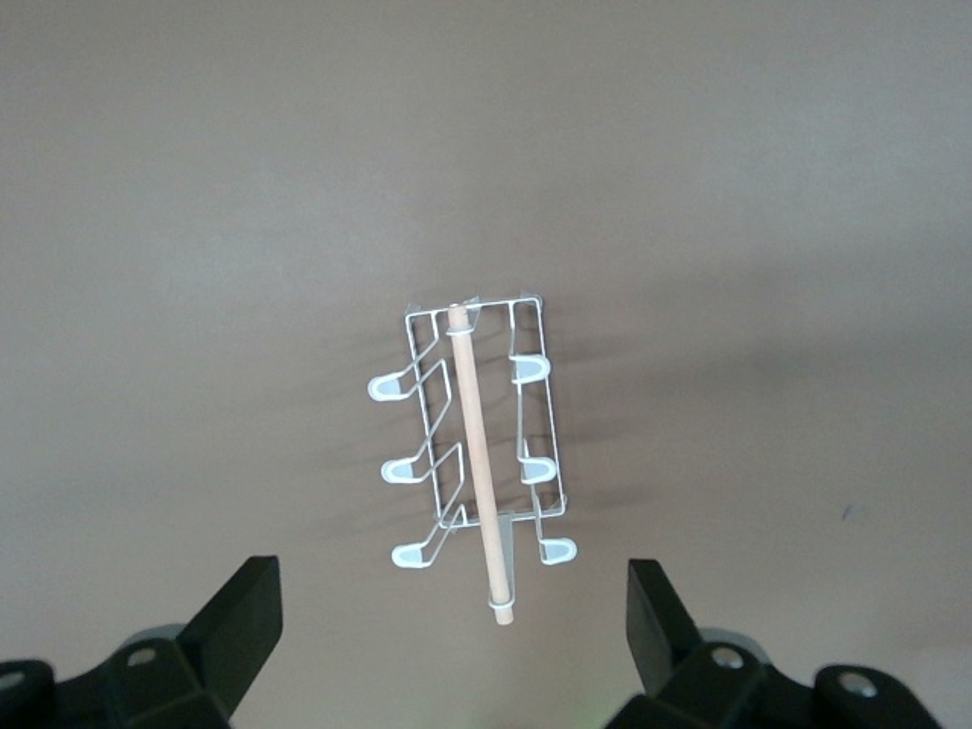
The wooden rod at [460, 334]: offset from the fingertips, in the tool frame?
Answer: Left: 0.011 m / up: 0.065 m / forward: 0.255 m
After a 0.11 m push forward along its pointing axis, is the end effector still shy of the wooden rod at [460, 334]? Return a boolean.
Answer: True
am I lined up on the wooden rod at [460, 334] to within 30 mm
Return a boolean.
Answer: False
